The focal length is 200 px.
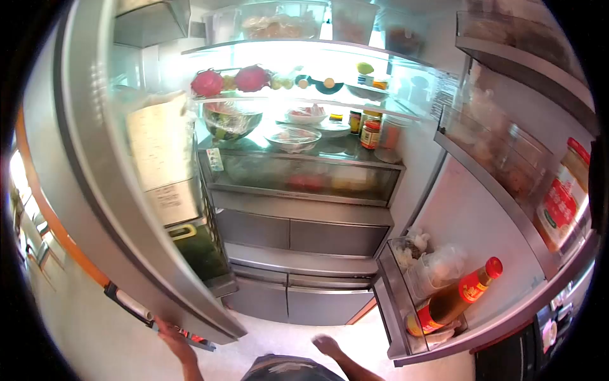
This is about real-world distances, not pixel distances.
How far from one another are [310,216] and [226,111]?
0.456 metres

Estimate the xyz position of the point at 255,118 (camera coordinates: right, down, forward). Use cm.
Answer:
(-16.3, -20.8, 56.5)

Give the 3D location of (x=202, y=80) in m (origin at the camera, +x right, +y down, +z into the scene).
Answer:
(-0.332, -0.331, 0.484)

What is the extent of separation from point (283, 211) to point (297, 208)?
2.13 inches

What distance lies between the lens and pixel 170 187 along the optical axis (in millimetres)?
194

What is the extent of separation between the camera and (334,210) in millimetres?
697

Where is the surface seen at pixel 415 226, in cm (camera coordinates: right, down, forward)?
(26.9, 10.2, 42.8)

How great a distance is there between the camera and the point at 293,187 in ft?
2.274

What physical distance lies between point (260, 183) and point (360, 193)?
0.383 meters

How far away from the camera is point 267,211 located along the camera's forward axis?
715 millimetres

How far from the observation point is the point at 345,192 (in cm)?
73.4

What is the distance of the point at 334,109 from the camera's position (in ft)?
2.903

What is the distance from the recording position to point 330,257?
0.813 meters

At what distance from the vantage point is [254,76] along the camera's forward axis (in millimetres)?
519

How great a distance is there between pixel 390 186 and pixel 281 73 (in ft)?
1.802

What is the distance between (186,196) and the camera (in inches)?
8.43
